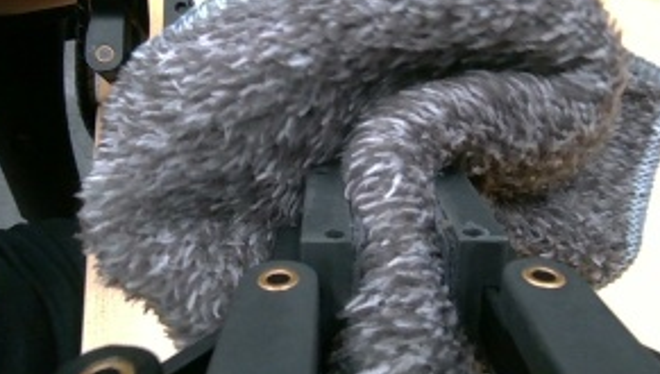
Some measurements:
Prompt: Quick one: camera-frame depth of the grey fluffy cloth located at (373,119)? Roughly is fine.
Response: 0.09 metres

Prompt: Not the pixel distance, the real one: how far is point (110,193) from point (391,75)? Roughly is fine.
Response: 0.05 metres

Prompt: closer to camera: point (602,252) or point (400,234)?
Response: point (400,234)

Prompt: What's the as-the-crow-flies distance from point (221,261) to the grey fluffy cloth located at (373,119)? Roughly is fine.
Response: 0.04 metres

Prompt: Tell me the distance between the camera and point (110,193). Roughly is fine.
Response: 0.08 metres

